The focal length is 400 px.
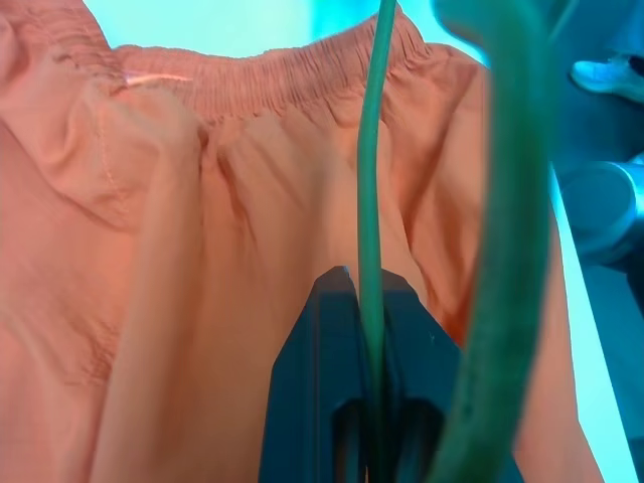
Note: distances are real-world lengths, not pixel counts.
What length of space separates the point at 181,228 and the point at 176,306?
0.030m

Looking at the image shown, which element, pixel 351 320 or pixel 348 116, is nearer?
pixel 351 320

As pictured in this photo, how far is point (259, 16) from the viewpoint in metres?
0.274

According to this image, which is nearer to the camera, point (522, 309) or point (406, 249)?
point (522, 309)

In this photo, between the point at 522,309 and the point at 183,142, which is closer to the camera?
the point at 522,309

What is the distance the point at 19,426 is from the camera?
0.131 m

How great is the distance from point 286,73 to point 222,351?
5.52 inches

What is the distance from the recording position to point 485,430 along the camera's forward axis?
6.5 cm

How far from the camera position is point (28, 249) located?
0.503ft

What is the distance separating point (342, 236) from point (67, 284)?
105 mm

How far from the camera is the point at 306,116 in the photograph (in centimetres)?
19.4

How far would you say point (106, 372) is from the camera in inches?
5.35

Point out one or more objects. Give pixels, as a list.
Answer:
- wire [372,201]

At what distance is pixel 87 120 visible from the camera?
0.169m

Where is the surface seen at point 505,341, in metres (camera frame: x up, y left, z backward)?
(-0.020, -0.038, -0.082)

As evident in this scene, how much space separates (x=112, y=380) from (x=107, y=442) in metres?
0.017

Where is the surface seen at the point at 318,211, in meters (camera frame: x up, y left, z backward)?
(0.013, 0.001, -0.153)

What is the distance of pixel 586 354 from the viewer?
0.174 m
